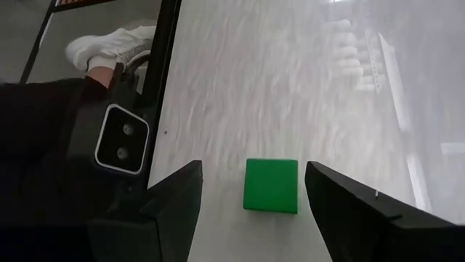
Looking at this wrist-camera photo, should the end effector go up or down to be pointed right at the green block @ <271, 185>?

down

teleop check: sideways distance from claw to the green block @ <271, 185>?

right: 1.2 centimeters

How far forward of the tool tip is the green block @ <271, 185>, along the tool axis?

2.0 centimeters

